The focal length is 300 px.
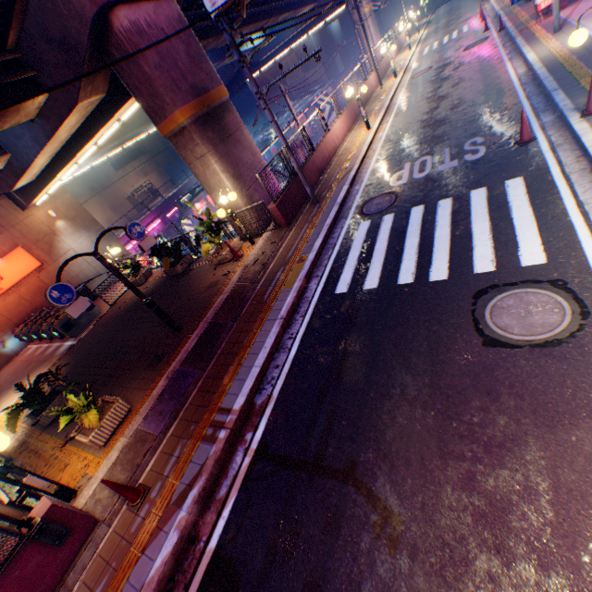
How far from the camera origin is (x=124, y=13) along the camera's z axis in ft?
28.6

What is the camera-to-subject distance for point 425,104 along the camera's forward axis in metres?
14.9

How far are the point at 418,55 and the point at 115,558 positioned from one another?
119 ft

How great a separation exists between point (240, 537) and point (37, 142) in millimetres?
16419

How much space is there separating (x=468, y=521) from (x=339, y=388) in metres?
2.48

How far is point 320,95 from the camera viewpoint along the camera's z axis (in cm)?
3666

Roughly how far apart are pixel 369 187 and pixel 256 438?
9.31 meters

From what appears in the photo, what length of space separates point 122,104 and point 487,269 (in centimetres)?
1374

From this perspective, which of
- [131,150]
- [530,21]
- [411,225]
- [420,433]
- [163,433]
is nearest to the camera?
[420,433]

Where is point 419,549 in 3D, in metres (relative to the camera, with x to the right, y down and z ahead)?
(1.36, 2.79, 3.25)

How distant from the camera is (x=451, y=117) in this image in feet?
38.7

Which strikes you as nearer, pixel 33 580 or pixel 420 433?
pixel 420 433

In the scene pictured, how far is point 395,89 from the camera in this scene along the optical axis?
20016 millimetres

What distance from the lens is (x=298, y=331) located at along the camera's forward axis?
7004 millimetres

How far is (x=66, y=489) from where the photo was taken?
6055mm

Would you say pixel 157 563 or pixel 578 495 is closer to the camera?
pixel 578 495

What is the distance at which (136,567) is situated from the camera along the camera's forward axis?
4.54 meters

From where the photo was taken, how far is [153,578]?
4.29 metres

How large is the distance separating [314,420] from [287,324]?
2.75 meters

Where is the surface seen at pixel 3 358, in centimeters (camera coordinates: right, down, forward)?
(-1791, 382, 1811)

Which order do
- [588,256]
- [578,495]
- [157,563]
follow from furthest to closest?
[588,256]
[157,563]
[578,495]

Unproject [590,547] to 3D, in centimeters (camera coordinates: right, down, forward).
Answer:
(268, 229, 269)
